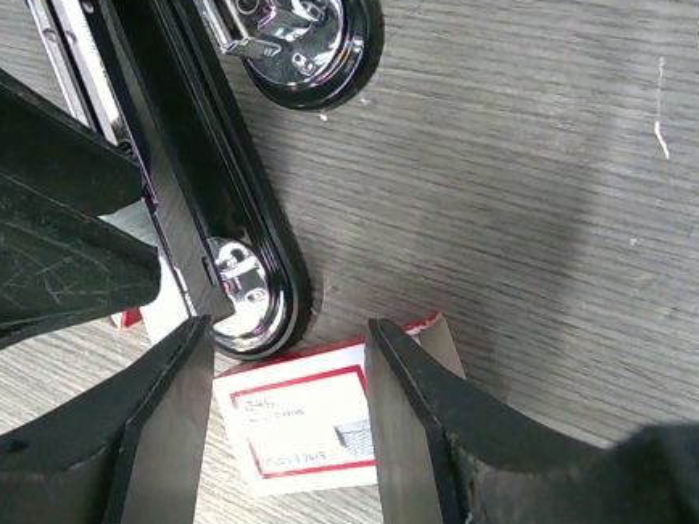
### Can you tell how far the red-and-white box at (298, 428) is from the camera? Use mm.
170 millimetres.

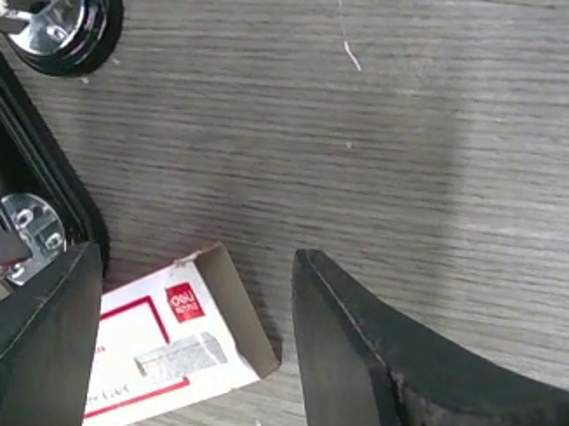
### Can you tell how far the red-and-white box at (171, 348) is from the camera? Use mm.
181 millimetres.

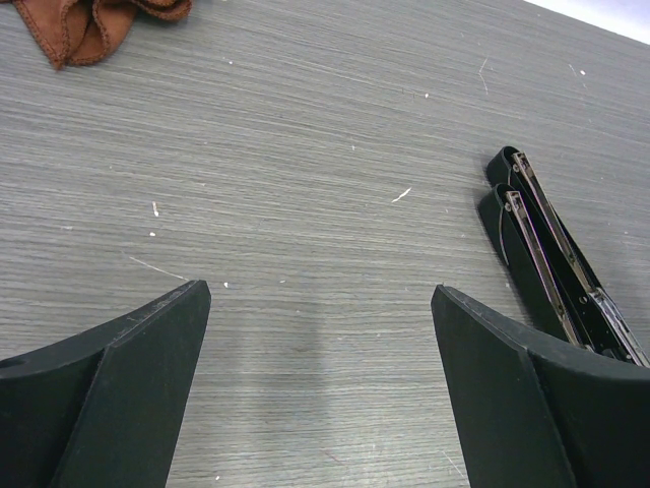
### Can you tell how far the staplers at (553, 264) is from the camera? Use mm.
325 millimetres.

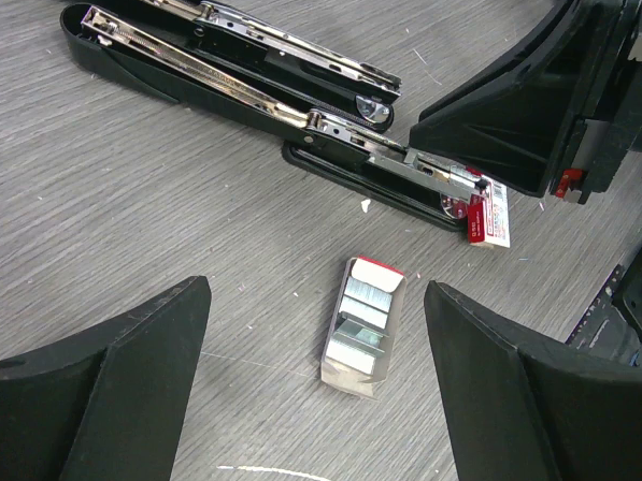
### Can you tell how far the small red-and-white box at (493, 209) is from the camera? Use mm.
315 millimetres.

